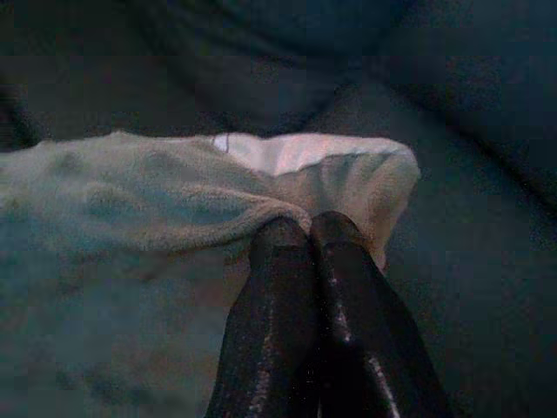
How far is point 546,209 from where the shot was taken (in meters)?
0.394

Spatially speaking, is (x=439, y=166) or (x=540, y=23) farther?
(x=439, y=166)

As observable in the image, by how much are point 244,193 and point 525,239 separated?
1.371ft

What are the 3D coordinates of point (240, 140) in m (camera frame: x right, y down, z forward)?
(-0.013, -0.023, 0.124)

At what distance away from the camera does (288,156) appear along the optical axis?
114 millimetres

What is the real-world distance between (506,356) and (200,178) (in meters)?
0.451

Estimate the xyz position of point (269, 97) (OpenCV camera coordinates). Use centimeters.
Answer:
(-1.3, -16.7, 54.2)

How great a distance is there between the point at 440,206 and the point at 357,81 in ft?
0.710

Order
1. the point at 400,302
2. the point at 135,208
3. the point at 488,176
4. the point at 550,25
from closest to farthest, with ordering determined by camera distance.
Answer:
the point at 400,302 < the point at 135,208 < the point at 550,25 < the point at 488,176

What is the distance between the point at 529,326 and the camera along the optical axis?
390 mm

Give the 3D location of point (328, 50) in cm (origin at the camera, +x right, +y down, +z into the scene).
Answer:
(7.4, -22.4, 50.5)

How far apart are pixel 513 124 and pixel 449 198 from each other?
0.105 m

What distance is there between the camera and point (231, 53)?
0.544 meters

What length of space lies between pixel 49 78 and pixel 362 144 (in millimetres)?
537

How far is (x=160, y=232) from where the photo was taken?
3.88 inches

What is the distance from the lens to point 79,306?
0.377 ft

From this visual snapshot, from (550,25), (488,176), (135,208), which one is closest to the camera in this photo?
(135,208)

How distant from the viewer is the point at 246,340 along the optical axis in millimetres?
59

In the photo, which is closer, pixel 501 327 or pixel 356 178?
pixel 356 178

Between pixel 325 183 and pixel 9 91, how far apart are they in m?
0.520

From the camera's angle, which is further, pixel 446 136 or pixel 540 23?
pixel 446 136

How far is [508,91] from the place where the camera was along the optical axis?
15.07 inches

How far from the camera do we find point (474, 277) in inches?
16.21
